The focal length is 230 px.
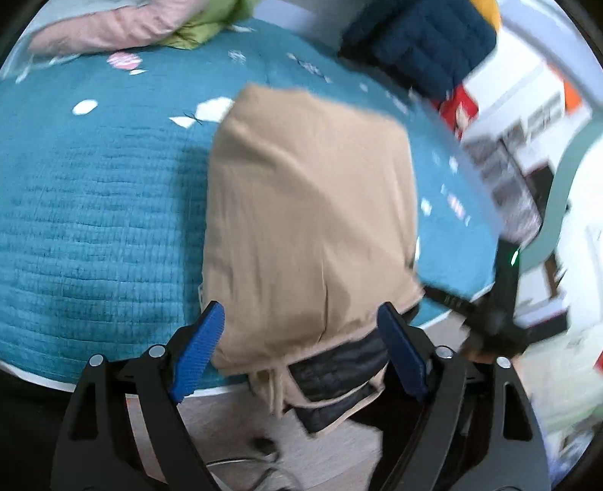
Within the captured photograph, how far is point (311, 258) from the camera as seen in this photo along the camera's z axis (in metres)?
0.160

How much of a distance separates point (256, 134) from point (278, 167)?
0.114 ft

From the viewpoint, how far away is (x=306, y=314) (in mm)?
156

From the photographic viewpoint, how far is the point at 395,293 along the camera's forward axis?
0.186m

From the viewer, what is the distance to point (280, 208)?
165 millimetres

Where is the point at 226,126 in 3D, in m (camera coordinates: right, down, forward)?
(-0.063, -0.099, 0.170)

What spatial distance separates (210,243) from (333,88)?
62.7cm

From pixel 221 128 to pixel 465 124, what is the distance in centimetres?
177.2

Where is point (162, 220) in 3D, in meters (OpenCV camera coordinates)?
(-0.143, -0.025, 0.208)

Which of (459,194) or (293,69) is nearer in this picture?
(293,69)

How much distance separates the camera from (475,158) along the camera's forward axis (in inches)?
33.79

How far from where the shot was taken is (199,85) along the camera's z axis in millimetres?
317

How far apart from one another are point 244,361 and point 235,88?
442mm

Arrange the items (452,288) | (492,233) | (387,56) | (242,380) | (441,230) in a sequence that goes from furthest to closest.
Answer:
1. (492,233)
2. (387,56)
3. (441,230)
4. (452,288)
5. (242,380)

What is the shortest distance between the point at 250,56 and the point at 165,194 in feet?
1.605

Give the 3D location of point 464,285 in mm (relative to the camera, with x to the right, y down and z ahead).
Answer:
(412, 101, 478)

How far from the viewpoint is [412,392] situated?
0.211 feet

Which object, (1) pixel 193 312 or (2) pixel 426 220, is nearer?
(1) pixel 193 312

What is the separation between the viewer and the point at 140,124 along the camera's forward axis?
23.2 centimetres

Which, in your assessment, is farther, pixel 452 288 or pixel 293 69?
pixel 293 69

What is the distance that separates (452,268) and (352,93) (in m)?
0.592

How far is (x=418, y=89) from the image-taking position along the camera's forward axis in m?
0.814

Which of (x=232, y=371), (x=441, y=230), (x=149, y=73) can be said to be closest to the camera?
(x=232, y=371)
